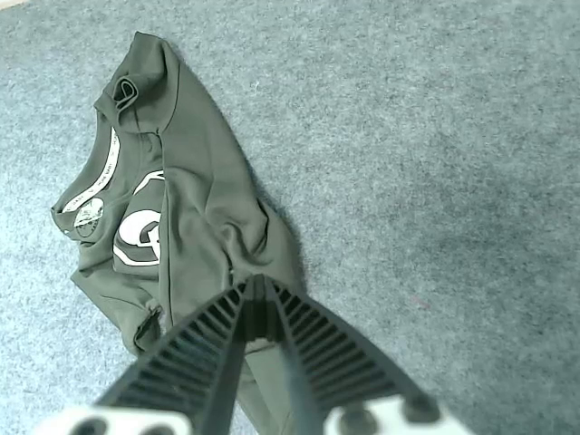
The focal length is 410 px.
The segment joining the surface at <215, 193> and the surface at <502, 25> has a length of 262 millimetres.
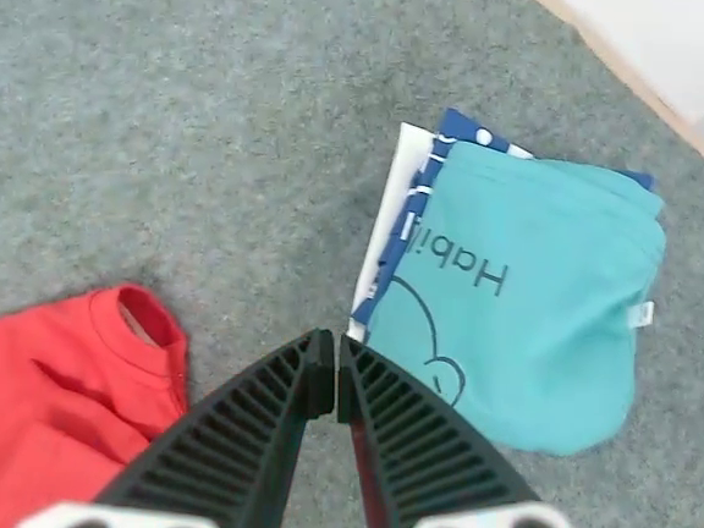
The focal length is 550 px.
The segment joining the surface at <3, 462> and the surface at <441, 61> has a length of 375 millimetres.
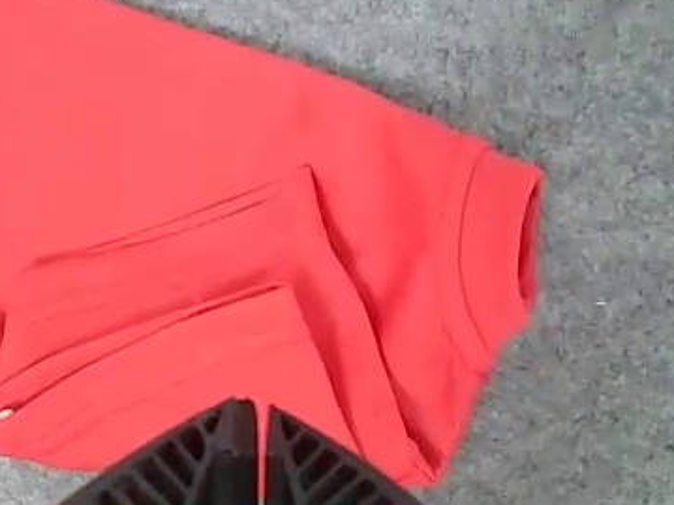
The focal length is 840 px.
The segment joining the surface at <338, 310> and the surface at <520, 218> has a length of 61 millimetres.
